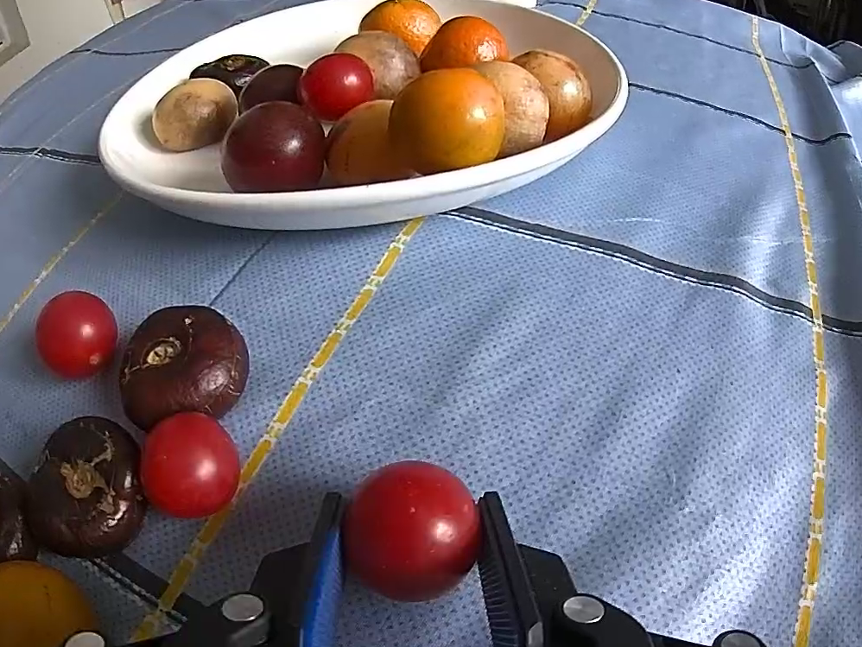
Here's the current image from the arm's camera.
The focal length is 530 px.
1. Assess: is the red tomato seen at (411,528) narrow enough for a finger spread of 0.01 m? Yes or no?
no
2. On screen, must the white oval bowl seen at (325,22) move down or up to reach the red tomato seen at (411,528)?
down
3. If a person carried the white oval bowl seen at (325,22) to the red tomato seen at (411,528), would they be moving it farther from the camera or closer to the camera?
closer
